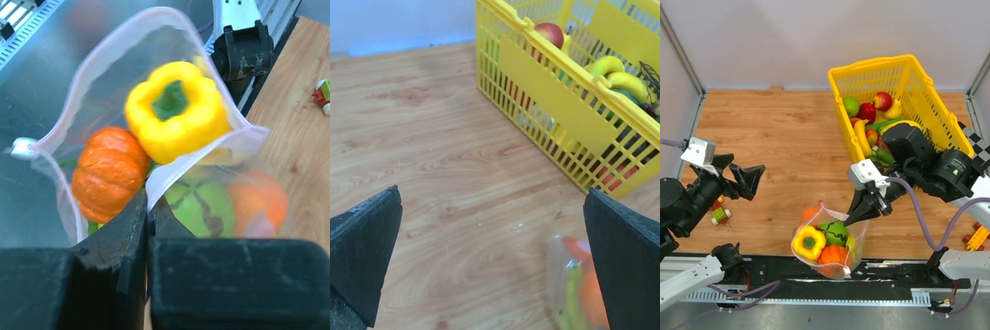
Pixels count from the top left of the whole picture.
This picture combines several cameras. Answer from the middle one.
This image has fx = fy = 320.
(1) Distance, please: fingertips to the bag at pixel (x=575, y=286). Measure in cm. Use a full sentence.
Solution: Right now, the bag at pixel (x=575, y=286) is 41.4 cm from the gripper tips.
